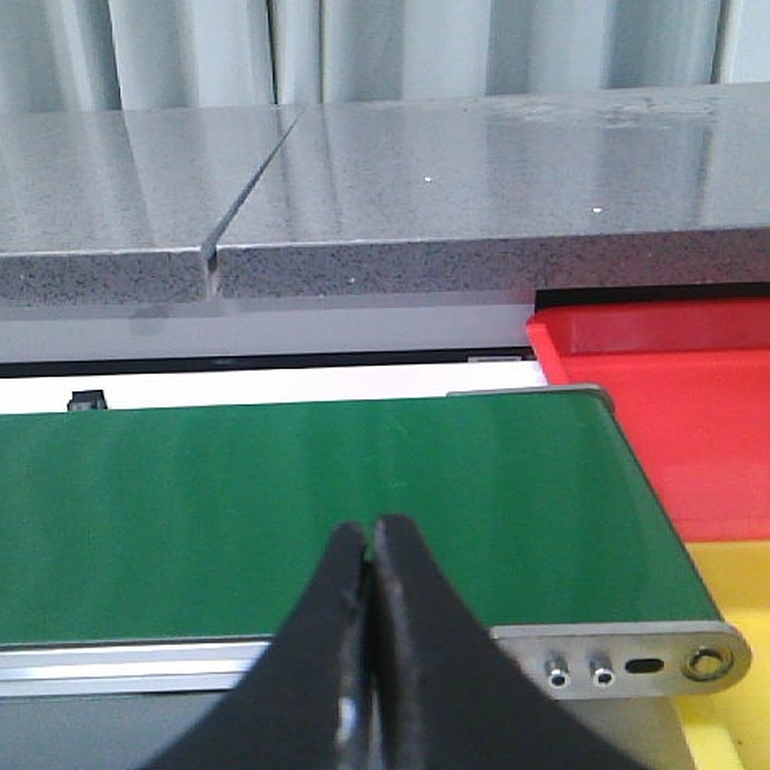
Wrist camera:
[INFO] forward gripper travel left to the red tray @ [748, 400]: 0.36 metres
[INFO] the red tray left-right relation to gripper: right
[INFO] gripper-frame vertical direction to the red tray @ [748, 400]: down
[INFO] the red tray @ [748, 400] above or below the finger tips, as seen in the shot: above
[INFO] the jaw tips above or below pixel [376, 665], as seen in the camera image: above
